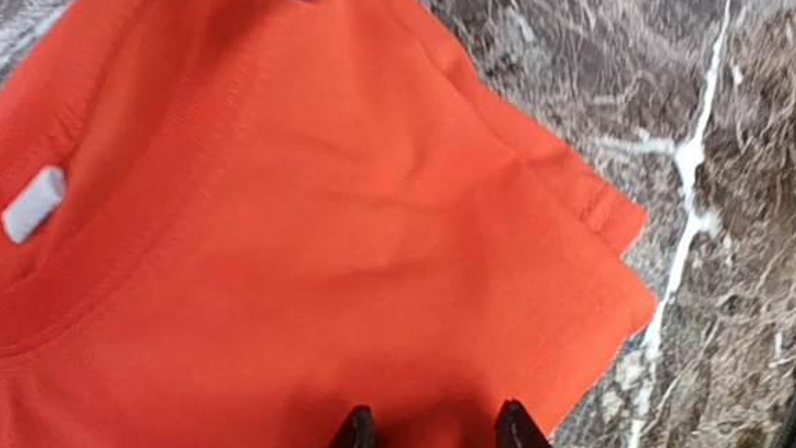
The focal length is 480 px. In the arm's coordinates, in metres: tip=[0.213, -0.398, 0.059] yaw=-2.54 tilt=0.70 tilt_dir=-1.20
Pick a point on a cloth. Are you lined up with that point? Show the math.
Cloth: pixel (304, 228)
Spot straight below the gripper: (429, 412)
Offset right in the picture ≈ -0.029 m
Offset up in the picture ≈ 0.045 m
Picture right, in the arm's axes = (cos(yaw), sin(yaw)) = (cos(-2.54), sin(-2.54)) = (-0.824, -0.566)
Picture up, in the arm's axes = (-sin(yaw), cos(yaw)) = (0.566, -0.824)
Move = offset right * picture right + offset up * picture up = -0.029 * (-0.824, -0.566) + 0.045 * (0.566, -0.824) = (0.049, -0.021) m
New position = tip + move = (0.213, -0.398) + (0.049, -0.021) = (0.262, -0.419) m
Distance to move = sqrt(0.049^2 + (-0.021)^2) = 0.053 m
Lined up (within 0.02 m)? 0.053 >= 0.02, so no
